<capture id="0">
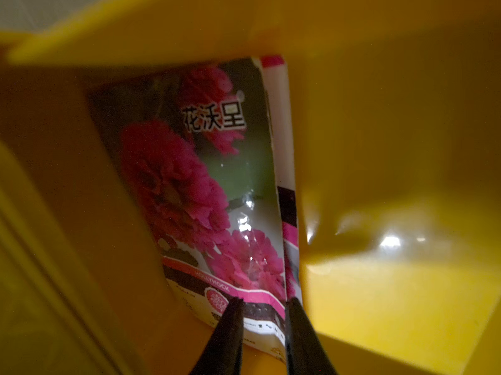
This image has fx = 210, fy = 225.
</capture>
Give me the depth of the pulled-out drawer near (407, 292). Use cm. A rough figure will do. 9
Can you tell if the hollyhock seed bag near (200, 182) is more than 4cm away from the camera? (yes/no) yes
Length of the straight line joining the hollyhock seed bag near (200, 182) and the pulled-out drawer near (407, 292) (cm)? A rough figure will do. 11
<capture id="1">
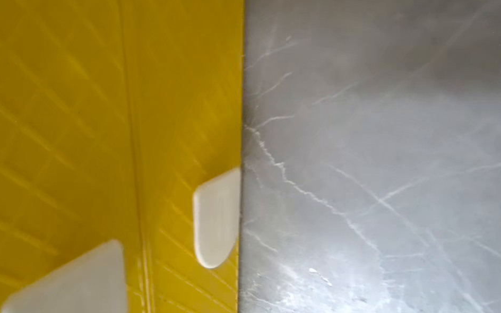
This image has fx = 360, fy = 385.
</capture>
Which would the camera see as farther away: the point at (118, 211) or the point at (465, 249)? point at (465, 249)
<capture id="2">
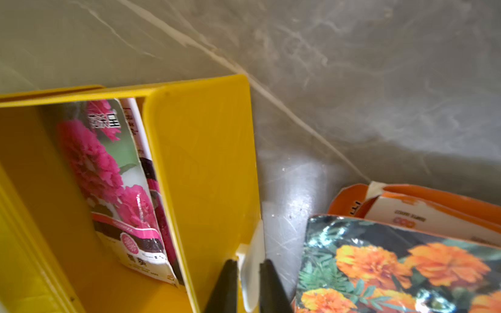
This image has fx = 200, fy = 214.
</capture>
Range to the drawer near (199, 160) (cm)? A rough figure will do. 8
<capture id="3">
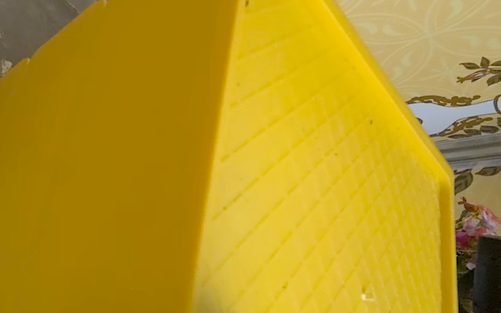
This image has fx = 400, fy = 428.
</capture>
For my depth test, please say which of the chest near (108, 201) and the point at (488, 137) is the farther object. point at (488, 137)
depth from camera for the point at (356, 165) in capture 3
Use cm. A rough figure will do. 17
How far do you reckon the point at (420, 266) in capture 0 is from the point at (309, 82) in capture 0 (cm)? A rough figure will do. 8
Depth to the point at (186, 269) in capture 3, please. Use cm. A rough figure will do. 8
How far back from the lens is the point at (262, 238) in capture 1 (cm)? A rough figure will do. 19
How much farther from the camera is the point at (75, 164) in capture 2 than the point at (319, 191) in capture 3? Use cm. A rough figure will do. 3
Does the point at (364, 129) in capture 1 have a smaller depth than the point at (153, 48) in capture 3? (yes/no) no
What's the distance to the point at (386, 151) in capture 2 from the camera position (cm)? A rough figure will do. 10
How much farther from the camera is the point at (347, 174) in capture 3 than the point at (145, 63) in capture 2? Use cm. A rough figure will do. 3
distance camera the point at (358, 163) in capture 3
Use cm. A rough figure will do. 17
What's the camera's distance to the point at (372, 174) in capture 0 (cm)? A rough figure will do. 8
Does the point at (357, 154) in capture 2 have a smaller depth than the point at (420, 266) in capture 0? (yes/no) no
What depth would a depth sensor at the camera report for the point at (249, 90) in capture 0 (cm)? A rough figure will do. 8
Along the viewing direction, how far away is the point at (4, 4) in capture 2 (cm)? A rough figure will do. 15
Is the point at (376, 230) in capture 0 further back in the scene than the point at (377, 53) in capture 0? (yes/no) yes
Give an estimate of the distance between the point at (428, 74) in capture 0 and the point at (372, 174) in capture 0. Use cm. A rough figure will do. 3
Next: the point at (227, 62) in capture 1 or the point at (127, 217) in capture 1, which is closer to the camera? point at (127, 217) in capture 1
